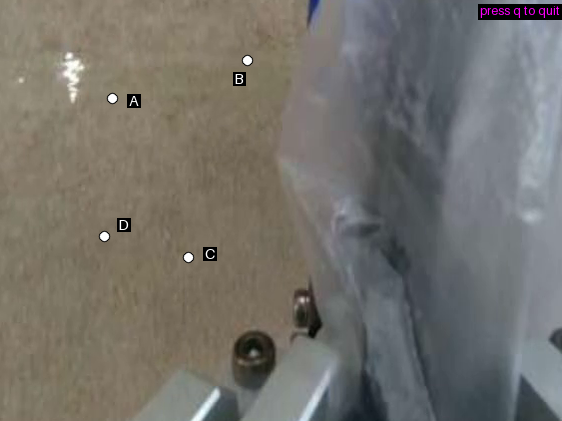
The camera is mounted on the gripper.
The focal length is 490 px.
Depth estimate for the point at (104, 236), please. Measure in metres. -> 0.409 m or so.
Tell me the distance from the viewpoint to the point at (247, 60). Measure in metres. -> I'd say 0.454 m.
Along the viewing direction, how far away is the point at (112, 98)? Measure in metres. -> The depth is 0.434 m.
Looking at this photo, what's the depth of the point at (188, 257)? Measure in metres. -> Close to 0.411 m.
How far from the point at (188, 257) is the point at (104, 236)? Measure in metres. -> Looks like 0.068 m.
